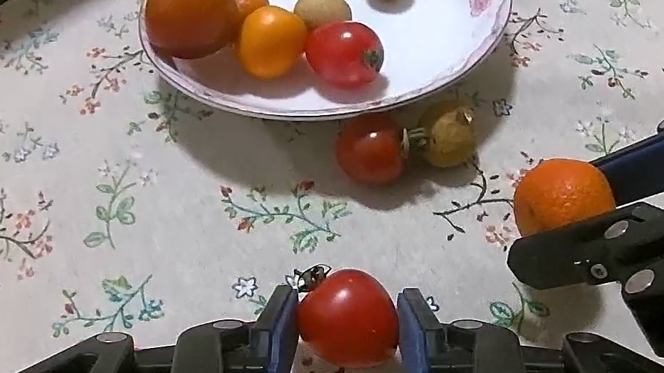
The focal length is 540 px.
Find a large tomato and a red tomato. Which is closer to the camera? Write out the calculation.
Large tomato: at (192, 18), depth ≈ 21.2 cm
Red tomato: at (346, 318), depth ≈ 14.3 cm
Compare the depths: 14.3 < 21.2
Closer to the camera: red tomato
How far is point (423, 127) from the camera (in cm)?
20.2
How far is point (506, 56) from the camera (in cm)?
25.4
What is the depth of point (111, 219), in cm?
21.1
